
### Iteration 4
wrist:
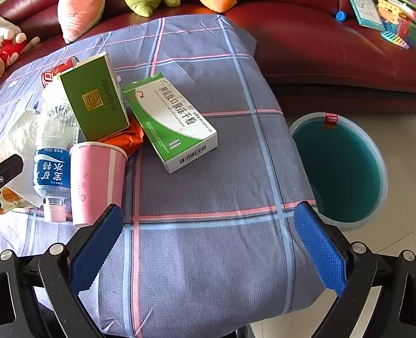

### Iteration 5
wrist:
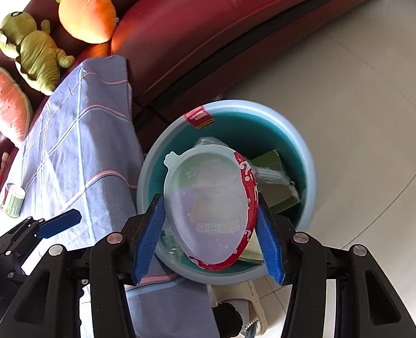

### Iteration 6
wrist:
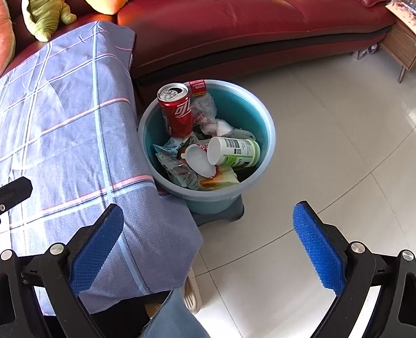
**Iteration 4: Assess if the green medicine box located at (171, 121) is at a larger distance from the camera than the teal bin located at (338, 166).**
No.

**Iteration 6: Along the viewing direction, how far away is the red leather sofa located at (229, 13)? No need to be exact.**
Roughly 0.55 m.

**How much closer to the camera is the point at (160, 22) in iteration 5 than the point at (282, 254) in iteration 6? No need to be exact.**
0.19 m.

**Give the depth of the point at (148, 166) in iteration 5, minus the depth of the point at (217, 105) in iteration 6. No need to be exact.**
-0.13 m.

